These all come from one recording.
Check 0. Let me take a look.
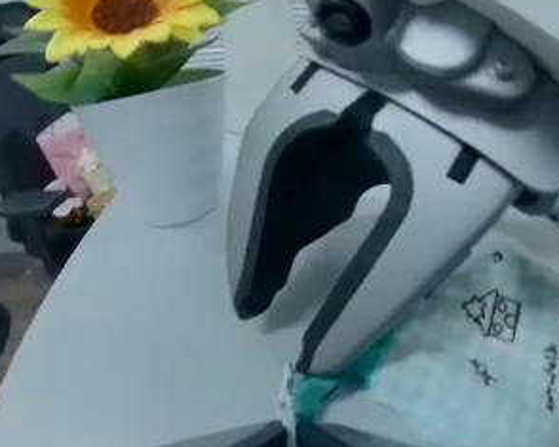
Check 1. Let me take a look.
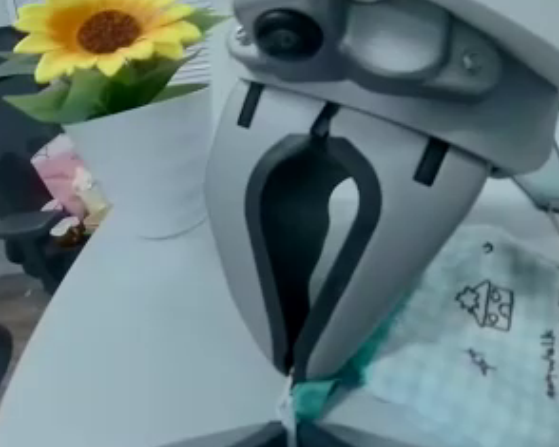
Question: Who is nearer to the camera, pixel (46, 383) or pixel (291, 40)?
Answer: Pixel (291, 40).

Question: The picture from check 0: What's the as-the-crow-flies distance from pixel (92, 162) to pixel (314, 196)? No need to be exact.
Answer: 36 inches.

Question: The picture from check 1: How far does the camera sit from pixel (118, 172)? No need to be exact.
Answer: 7 inches.

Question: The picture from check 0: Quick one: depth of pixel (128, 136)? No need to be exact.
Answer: 6 inches.

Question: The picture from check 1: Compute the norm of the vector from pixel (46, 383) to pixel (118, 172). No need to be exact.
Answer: 5 inches.

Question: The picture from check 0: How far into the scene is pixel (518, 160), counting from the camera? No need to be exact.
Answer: 3 inches.

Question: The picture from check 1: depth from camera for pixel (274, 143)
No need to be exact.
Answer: 5 inches.

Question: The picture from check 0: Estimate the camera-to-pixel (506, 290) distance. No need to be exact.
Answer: 5 inches.

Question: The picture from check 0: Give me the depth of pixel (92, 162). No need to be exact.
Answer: 32 inches.

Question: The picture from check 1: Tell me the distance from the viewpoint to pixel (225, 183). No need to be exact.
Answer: 5 inches.

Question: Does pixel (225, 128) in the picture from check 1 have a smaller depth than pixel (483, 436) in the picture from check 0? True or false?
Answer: False.

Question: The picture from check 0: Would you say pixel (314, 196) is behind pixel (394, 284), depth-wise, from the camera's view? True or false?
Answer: True.

